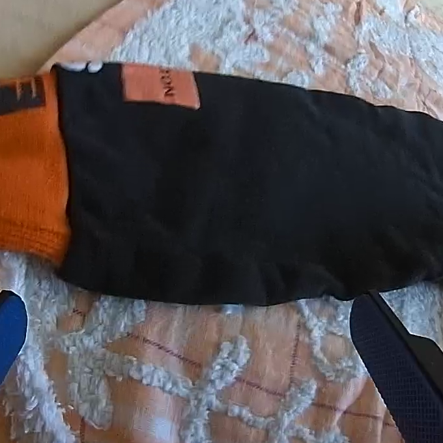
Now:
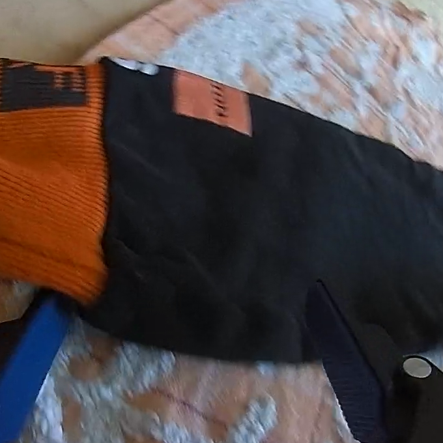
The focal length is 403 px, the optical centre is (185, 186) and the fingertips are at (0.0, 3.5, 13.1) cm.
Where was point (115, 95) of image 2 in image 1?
[68, 94]
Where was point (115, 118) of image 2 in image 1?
[71, 113]
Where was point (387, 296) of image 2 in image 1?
[356, 235]
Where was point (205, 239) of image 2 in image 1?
[162, 202]
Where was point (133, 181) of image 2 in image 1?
[91, 161]
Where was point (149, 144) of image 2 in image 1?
[103, 130]
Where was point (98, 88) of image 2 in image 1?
[53, 91]
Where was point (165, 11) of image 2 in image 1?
[113, 14]
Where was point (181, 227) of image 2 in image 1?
[138, 194]
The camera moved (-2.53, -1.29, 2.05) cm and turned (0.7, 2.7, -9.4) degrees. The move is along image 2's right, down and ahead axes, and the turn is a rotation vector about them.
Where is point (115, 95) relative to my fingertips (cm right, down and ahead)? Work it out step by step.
Same point in image 1: (68, 94)
Lens distortion: small
Without the rotation = (68, 94) rotated by (-0.7, -2.7, 9.4) degrees = (64, 78)
Disparity in x = 64 - 115 = -51 px
Pixels from centre = 64 - 185 = -121 px
Depth = (focal length * move right - pixels from centre * move ahead) / disparity = (403 * (-2.53) - (-121) * 2.05) / (-51) = (-1019.59 - (-248.05)) / (-51) = -771.54 / (-51) = 15.1 cm
Right of the camera = (x - centre x) * depth / focal length = (115 - 185) * 15.1 / 403 = -2.6 cm
Down from the camera = (y - centre y) * depth / focal length = (95 - 186) * 15.1 / 403 = -3.4 cm
Offset = (right, down, depth) - fingertips = (-2.6, -3.4, 15.1) - (0.0, 3.5, 13.1) = (-2.6, -6.9, 2.0) cm
Would closing now pinch that exact spot? no
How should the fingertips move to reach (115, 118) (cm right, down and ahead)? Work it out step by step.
Same point in image 1: (71, 113)
Lens distortion: small
Without the rotation = (71, 113) rotated by (-0.7, -2.7, 9.4) degrees = (64, 98)
Disparity in x = 64 - 115 = -51 px
Pixels from centre = 64 - 185 = -121 px
Depth = (focal length * move right - pixels from centre * move ahead) / disparity = (403 * (-2.53) - (-121) * 2.05) / (-51) = (-1019.59 - (-248.05)) / (-51) = -771.54 / (-51) = 15.1 cm
Right of the camera = (x - centre x) * depth / focal length = (115 - 185) * 15.1 / 403 = -2.6 cm
Down from the camera = (y - centre y) * depth / focal length = (118 - 186) * 15.1 / 403 = -2.5 cm
Offset = (right, down, depth) - fingertips = (-2.6, -2.5, 15.1) - (0.0, 3.5, 13.1) = (-2.6, -6.0, 2.0) cm
Would closing now pinch that exact spot? no
